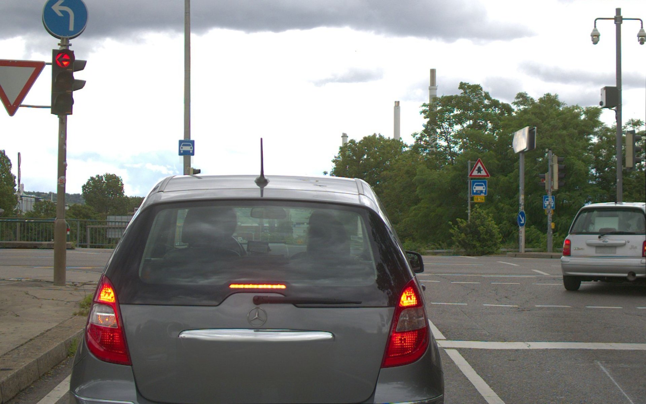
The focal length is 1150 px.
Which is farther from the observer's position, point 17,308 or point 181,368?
point 17,308

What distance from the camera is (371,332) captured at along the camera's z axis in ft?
16.7

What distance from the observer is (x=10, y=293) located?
46.5 feet

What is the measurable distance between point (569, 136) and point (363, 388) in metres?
50.4

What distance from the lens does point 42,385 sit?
8517 mm

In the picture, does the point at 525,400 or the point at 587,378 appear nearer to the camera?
the point at 525,400

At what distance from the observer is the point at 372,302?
512cm

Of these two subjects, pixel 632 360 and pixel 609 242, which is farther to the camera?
pixel 609 242

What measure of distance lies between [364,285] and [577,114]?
56.6 m

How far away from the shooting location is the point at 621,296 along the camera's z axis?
698 inches

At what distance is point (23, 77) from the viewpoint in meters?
15.1

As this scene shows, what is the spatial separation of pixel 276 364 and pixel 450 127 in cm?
6928

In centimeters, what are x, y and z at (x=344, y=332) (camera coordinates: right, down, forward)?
(10, 58, 505)

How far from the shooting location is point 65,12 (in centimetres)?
1526

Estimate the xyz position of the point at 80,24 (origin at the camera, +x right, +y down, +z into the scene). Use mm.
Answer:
(-3188, -2285, 15299)

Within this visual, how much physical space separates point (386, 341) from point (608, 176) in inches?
2043

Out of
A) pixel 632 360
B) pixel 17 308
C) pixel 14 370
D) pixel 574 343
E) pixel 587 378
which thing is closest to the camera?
pixel 14 370

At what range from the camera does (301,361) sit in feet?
16.8

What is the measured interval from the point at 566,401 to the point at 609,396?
0.49 metres

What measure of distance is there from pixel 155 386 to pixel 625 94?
2571 centimetres

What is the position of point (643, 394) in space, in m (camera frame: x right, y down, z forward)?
(2.48, 1.49, 8.84)

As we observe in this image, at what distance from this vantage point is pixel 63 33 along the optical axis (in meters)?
15.3

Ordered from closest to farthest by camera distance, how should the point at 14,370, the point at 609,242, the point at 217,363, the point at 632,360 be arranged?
the point at 217,363 < the point at 14,370 < the point at 632,360 < the point at 609,242
